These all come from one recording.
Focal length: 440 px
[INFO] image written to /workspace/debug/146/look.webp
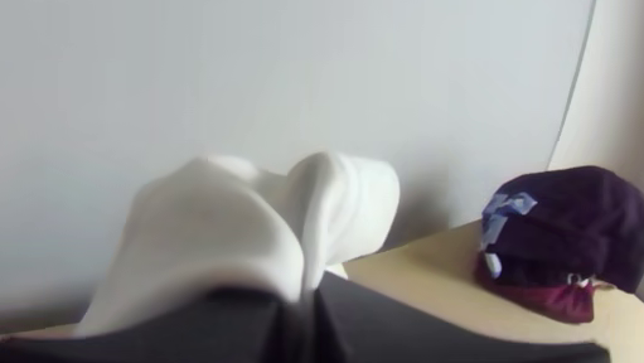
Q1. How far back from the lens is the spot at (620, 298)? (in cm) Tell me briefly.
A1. Somewhere near 61.2 centimeters.

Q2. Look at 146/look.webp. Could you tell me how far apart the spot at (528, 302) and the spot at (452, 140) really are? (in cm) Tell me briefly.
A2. Roughly 34.9 centimeters in a straight line.

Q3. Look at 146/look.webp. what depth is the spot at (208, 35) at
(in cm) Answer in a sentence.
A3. Its depth is about 49.1 centimeters.

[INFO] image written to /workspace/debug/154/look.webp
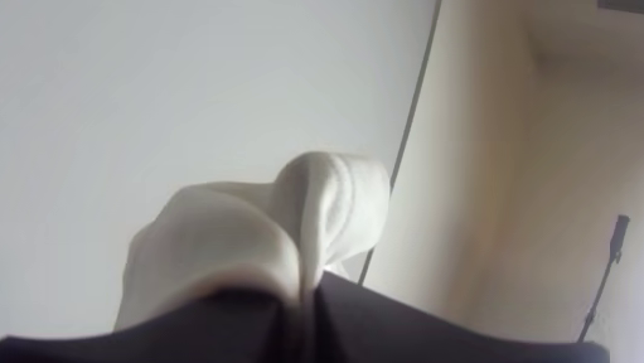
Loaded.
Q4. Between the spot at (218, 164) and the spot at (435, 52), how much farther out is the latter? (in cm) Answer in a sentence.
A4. My estimate is 41.0 centimeters.

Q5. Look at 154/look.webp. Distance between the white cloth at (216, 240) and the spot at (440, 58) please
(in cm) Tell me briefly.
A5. 113.6 centimeters or so.

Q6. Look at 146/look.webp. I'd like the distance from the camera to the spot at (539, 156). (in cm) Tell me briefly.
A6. Somewhere near 102.1 centimeters.

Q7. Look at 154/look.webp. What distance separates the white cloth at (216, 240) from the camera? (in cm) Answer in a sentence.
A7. It's about 9.3 centimeters away.

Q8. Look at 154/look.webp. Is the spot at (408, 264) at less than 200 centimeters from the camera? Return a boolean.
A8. True

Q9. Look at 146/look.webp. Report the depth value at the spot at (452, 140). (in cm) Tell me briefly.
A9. Depth: 81.2 centimeters.

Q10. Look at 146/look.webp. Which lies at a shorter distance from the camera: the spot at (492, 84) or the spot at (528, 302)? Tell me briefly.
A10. the spot at (528, 302)

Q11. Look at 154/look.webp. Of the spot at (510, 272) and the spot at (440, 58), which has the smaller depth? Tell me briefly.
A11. Should be the spot at (440, 58).

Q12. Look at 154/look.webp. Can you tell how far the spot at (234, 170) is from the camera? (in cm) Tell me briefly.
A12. Depth: 70.5 centimeters.

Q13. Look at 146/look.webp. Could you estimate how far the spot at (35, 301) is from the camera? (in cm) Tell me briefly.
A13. 54.2 centimeters or so.

